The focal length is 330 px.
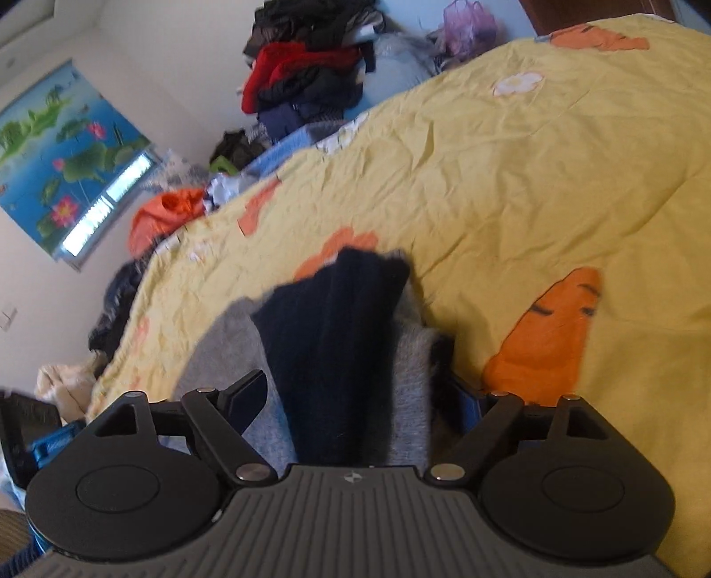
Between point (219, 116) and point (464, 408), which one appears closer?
point (464, 408)

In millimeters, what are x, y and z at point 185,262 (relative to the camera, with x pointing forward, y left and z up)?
(653, 362, 75)

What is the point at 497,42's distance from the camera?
127.4 centimetres

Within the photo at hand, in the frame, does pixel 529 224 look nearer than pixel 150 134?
Yes

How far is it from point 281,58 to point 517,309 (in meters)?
1.669

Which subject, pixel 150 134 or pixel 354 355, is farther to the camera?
pixel 150 134

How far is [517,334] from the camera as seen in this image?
13.5 cm

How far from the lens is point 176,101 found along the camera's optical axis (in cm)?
228.2

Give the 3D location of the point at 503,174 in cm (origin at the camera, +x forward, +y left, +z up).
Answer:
(20.5, -10.7, 8.7)

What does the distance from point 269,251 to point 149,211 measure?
0.857 m

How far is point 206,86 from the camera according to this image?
84.28 inches

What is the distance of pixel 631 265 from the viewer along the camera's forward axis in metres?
0.110

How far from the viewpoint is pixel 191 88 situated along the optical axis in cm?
216.0

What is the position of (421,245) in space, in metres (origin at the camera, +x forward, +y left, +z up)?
(0.220, -0.048, 0.035)

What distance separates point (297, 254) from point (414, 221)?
0.146 m

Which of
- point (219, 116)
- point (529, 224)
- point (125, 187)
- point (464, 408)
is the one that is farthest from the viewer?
point (219, 116)

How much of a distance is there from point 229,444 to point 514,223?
7.17 inches

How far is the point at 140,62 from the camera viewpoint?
1908 mm

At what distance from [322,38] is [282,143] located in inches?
40.81

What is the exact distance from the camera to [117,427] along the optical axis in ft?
0.205

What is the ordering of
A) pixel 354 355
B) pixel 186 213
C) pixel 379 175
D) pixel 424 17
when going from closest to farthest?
pixel 354 355, pixel 379 175, pixel 186 213, pixel 424 17

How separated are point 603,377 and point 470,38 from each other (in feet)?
5.987

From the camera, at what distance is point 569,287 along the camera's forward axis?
0.128m
